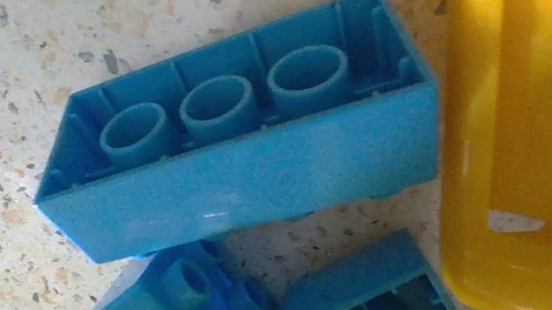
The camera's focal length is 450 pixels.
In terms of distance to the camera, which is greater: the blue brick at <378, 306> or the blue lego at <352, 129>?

The blue brick

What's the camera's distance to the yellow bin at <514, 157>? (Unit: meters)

0.060 m

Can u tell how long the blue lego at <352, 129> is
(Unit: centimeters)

6.2 cm

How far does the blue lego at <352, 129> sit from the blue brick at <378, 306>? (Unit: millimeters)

42 mm

